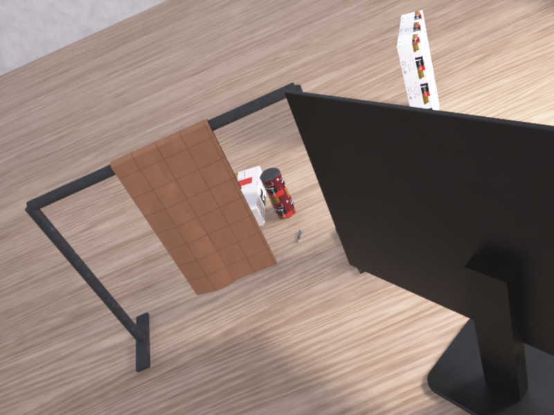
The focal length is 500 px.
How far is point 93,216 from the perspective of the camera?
167.0 cm

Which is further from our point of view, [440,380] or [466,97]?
[466,97]

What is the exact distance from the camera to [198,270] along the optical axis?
1035 millimetres

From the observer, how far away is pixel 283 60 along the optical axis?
84.17 inches

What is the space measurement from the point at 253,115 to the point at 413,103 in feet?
2.354

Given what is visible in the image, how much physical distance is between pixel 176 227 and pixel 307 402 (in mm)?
402

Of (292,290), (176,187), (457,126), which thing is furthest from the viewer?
(292,290)

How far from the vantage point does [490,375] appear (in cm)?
76.0

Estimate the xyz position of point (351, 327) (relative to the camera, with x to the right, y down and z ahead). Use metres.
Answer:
(0.144, 0.232, 0.968)

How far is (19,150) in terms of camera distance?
244.3 cm

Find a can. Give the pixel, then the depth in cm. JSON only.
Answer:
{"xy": [278, 193], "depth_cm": 124.4}

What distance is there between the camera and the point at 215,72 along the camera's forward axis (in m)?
2.315

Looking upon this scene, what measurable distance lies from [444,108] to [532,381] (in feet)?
2.842

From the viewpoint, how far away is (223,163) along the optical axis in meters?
0.920

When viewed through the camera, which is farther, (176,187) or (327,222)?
(327,222)

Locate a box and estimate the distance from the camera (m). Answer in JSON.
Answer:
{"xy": [417, 61], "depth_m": 1.192}

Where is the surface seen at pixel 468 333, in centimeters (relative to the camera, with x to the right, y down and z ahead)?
(32.8, 21.7, 86.1)

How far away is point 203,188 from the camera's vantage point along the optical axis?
0.938 m

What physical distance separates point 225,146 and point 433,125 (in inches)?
48.33
